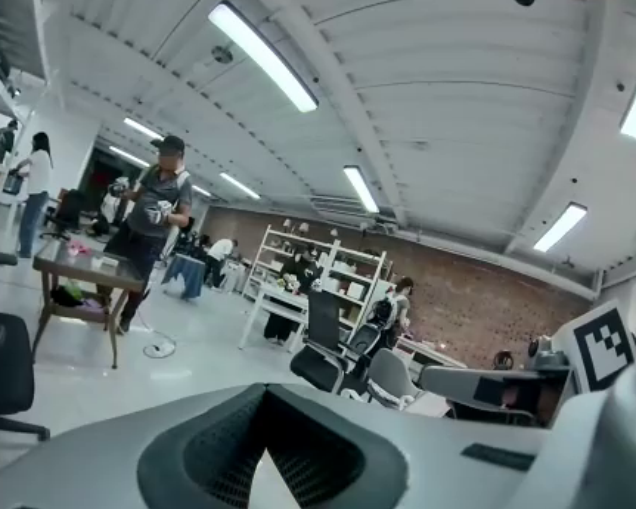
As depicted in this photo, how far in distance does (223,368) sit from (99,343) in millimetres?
1126

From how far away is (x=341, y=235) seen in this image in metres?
5.30

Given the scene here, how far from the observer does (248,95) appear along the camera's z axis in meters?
2.62

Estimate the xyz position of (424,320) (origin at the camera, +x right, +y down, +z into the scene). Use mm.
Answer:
(2127, 1256, 4243)

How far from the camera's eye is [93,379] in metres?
0.79

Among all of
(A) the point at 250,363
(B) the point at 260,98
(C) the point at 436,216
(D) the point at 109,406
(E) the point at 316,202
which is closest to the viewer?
(D) the point at 109,406

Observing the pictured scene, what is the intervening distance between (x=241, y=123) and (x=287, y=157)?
1.11 meters

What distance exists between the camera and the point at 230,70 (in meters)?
2.17

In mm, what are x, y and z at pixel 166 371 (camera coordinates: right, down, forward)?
(-1131, 896, 1304)

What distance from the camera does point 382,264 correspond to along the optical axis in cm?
453.0

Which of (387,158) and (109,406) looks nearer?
(109,406)

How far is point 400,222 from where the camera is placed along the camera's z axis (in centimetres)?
467.9

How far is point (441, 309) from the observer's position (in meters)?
4.20

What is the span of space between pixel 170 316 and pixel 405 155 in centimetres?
378.3

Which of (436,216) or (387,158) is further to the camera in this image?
(436,216)

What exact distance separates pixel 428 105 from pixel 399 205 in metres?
2.32

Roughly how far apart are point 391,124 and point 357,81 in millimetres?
695

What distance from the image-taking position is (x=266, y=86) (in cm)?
240.9

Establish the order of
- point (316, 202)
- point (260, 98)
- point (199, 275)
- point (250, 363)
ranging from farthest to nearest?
point (316, 202) → point (199, 275) → point (260, 98) → point (250, 363)

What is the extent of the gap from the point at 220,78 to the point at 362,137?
6.479ft

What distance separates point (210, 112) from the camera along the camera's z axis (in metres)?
3.10

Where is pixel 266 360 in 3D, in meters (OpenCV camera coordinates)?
(-0.576, 1.262, 2.407)

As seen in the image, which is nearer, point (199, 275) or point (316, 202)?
point (199, 275)
